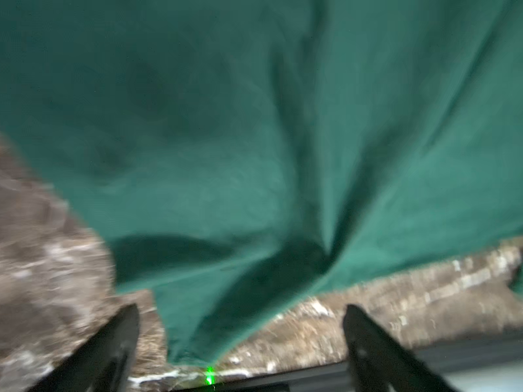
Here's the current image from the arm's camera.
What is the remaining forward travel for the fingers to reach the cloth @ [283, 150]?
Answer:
0.082 m
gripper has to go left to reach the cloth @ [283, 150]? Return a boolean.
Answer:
false
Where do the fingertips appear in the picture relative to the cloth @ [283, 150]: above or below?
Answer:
below
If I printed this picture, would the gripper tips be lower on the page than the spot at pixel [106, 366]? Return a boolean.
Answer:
false
